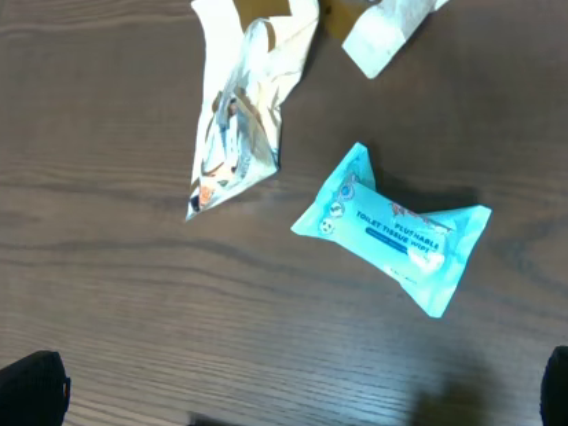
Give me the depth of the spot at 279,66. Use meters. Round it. Approx. 0.38m
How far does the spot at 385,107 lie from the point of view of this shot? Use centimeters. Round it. Approx. 38cm
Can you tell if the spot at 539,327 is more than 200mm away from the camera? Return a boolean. True
